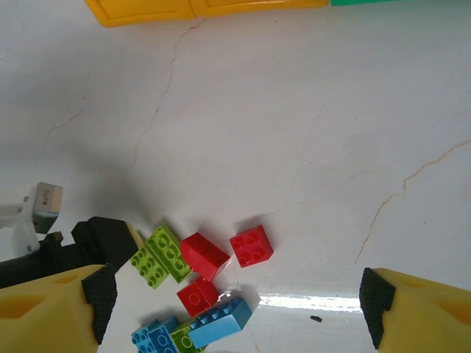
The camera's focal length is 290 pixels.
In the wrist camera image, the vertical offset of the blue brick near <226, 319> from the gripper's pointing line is eighteen centimetres down.
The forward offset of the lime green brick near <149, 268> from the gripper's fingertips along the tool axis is nineteen centimetres.
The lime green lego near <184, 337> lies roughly twenty-eight centimetres from the fingertips.
